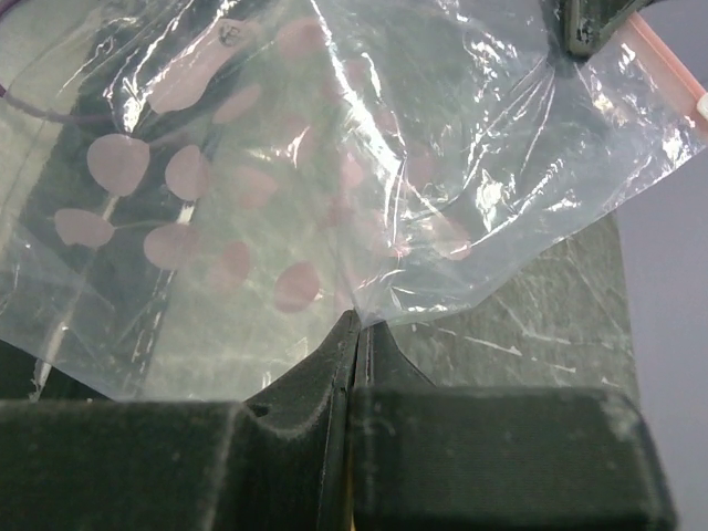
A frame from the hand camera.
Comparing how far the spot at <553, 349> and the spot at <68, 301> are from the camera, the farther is the spot at <553, 349>.
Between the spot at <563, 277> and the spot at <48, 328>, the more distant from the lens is the spot at <563, 277>.
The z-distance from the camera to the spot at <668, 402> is 27.3 in.
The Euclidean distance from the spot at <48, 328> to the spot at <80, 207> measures 3.4 in.
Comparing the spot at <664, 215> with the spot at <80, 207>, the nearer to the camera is the spot at <80, 207>.
